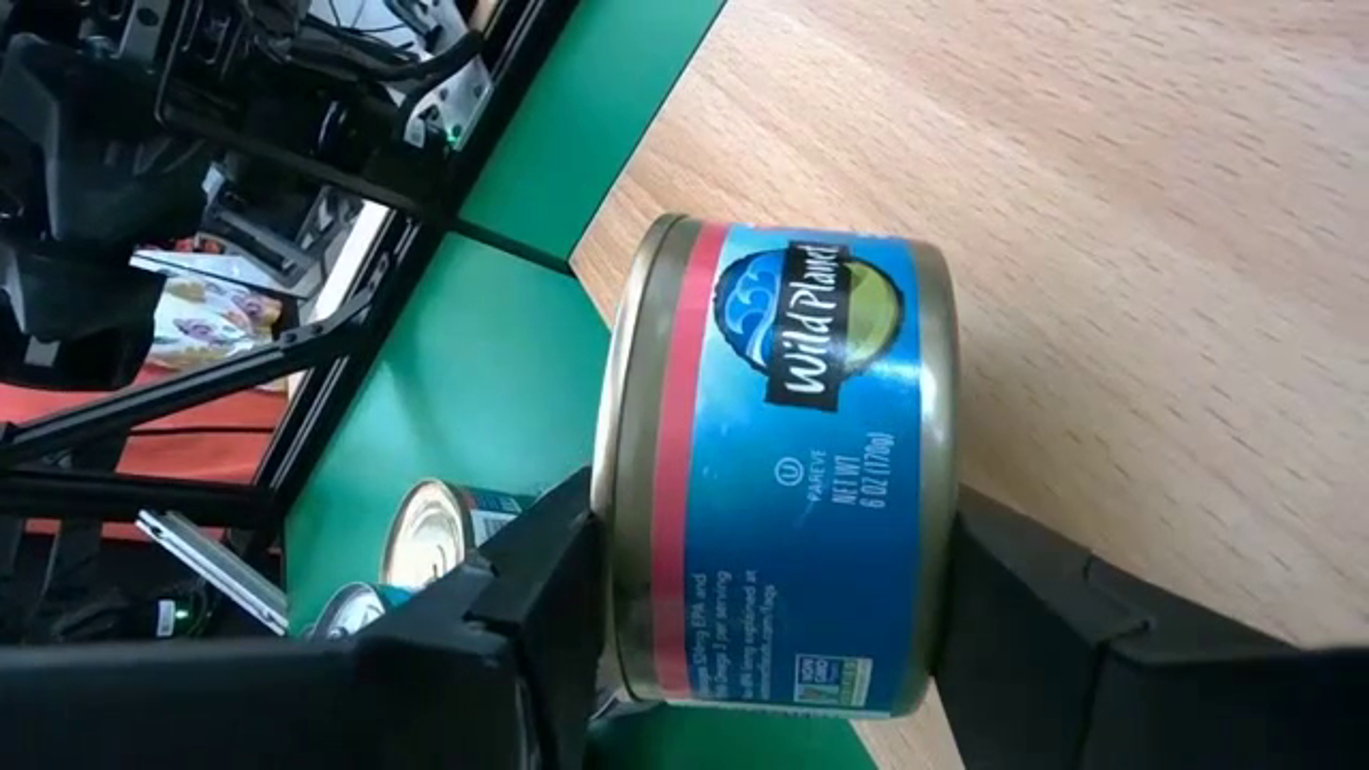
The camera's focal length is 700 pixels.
### Quick check: width of the blue-label can? In cm, please.
4.4 cm.

### What would a ruler say the blue-label can is, lengthwise? In cm, please.
6.6 cm.

### Let me know the depth of the blue-label can. In cm, please.
8.2 cm.

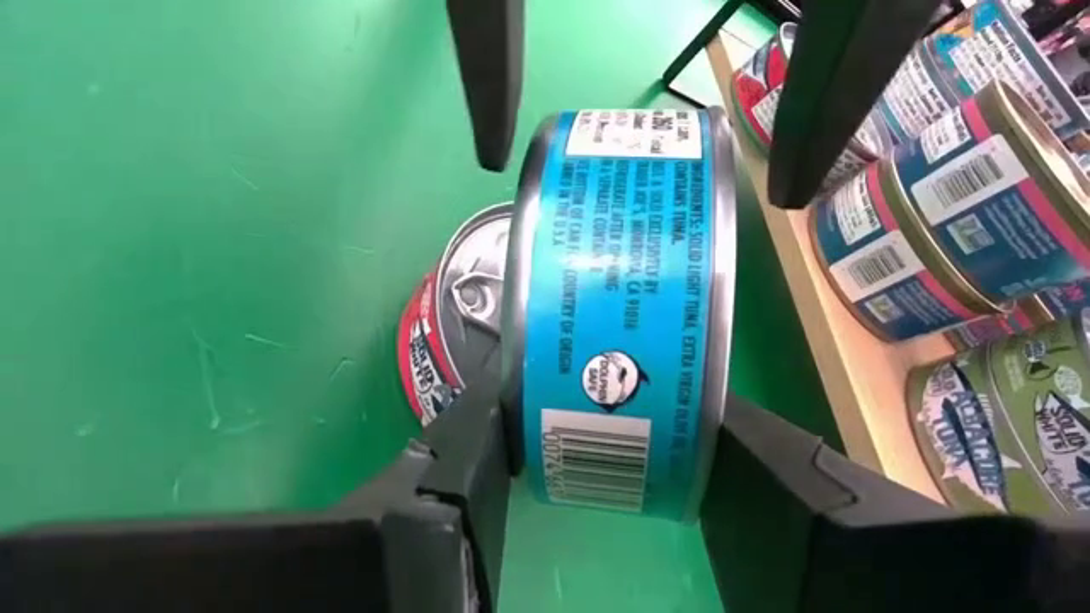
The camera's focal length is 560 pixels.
### Quick check: width of the blue-labelled tin @ 622,292? In cm, please.
3.4 cm.

### What would a ruler say the blue-labelled tin @ 622,292 is, lengthwise? In cm, please.
7.2 cm.

### Let me know the depth of the blue-labelled tin @ 622,292. In cm, please.
8.3 cm.

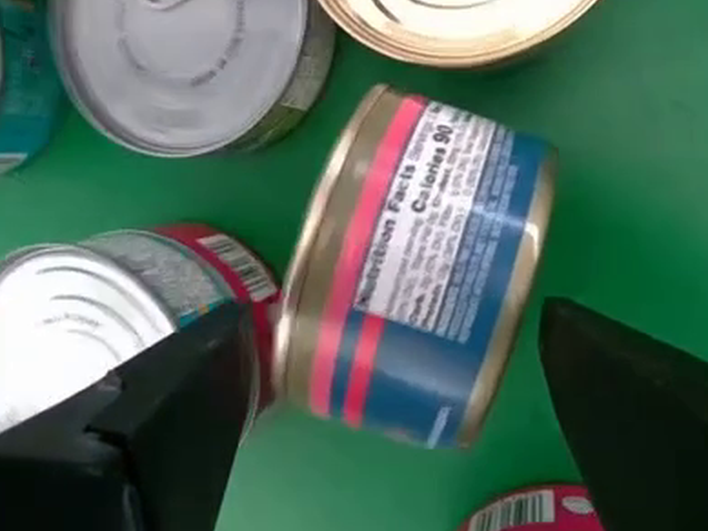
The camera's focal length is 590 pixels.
### Quick check: width of the blue-and-red tin? In cm, please.
4.1 cm.

### What would a ruler say the blue-and-red tin is, lengthwise? In cm, please.
6.3 cm.

### Let me know the depth of the blue-and-red tin. In cm, please.
10.0 cm.

